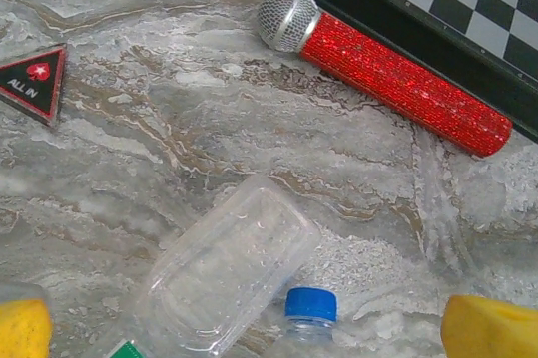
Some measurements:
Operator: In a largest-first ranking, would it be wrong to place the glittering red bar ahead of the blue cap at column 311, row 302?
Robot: no
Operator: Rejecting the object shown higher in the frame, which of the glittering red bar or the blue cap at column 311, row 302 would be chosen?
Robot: the blue cap
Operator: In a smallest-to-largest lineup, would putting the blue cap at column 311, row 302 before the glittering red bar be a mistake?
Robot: no
